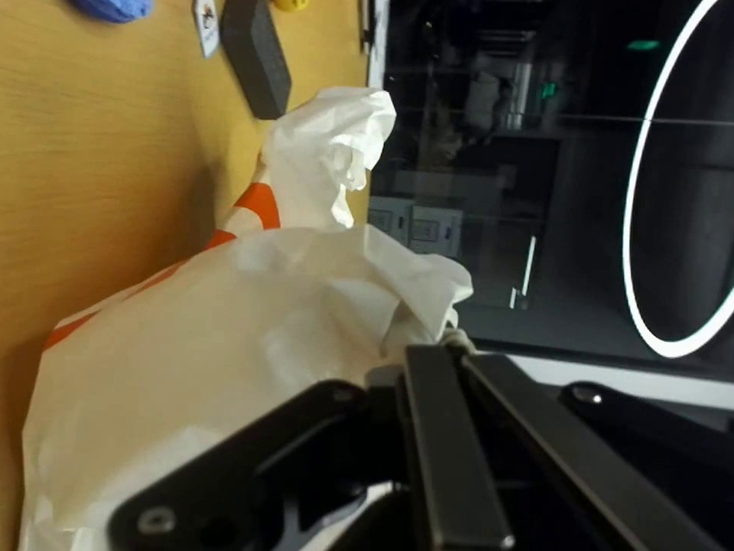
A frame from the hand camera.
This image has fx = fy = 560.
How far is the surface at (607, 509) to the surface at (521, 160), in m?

The distance is about 2.333 m.

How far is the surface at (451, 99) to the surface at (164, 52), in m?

The distance is about 2.086 m.

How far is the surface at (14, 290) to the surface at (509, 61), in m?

The distance is about 2.337 m.

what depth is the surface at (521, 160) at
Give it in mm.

2285 mm, roughly.

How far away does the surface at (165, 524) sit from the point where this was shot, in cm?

The depth is 7.7 cm.

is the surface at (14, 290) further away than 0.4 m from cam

Nope

